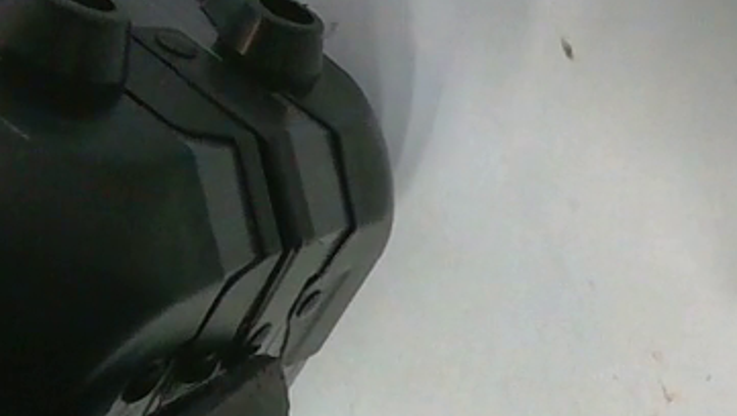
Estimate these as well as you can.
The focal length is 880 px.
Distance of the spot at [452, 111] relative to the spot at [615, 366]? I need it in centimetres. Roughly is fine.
I get 6 centimetres.

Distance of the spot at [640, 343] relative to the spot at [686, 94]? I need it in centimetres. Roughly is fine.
I get 5 centimetres.

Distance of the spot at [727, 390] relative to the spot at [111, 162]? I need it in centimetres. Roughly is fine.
I get 11 centimetres.

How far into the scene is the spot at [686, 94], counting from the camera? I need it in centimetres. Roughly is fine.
Approximately 15 centimetres.

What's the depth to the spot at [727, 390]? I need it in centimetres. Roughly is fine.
The depth is 15 centimetres.

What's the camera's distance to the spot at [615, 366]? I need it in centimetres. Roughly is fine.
16 centimetres from the camera.

